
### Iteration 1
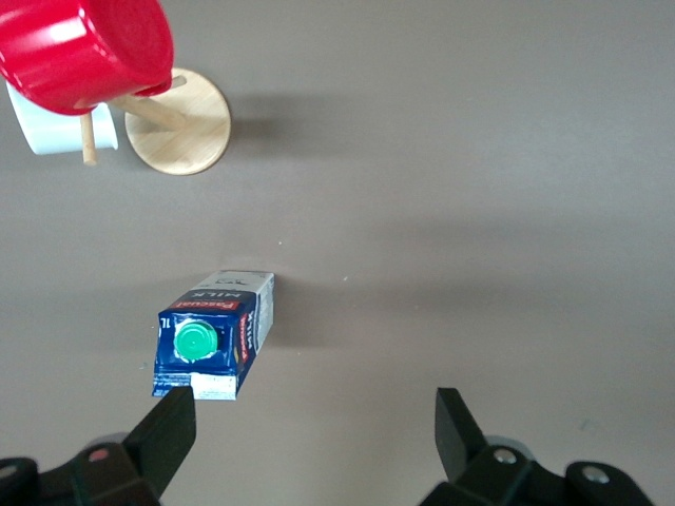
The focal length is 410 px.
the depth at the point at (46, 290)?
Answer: 532 mm
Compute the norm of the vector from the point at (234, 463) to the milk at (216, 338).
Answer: 329 mm
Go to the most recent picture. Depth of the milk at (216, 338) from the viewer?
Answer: 343 mm
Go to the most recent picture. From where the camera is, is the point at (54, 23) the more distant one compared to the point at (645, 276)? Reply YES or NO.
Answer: NO

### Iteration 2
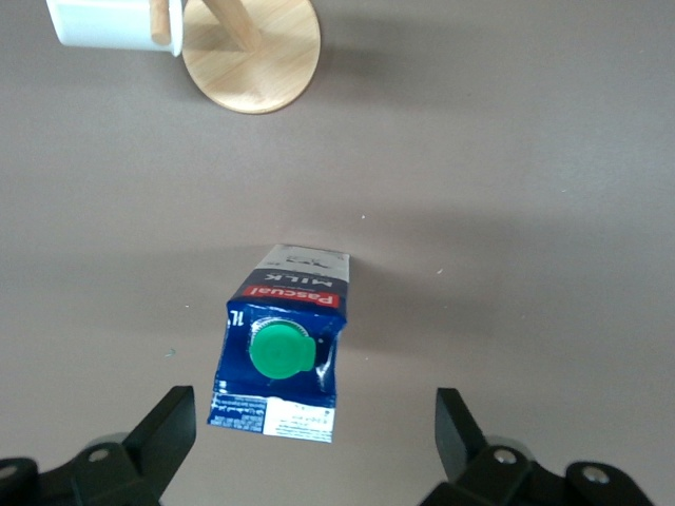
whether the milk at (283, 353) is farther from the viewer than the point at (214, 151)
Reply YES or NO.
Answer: NO
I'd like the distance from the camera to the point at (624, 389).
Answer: 446 mm

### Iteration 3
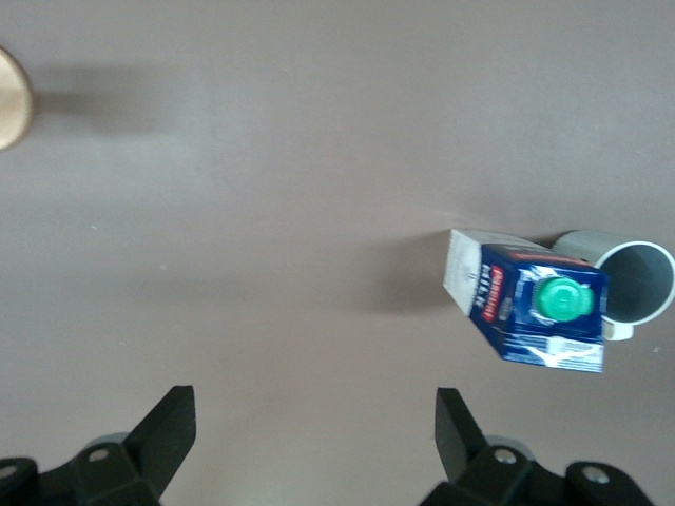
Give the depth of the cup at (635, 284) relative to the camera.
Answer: 426 mm
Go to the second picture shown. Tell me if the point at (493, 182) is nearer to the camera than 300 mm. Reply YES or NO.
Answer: NO
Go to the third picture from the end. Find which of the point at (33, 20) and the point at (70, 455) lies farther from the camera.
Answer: the point at (70, 455)
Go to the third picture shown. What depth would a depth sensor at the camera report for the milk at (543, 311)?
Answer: 285 mm
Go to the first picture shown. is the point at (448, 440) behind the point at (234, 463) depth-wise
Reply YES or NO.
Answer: NO
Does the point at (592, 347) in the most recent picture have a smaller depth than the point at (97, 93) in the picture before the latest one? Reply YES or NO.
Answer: YES
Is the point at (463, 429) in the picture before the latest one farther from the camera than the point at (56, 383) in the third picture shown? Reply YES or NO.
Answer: NO
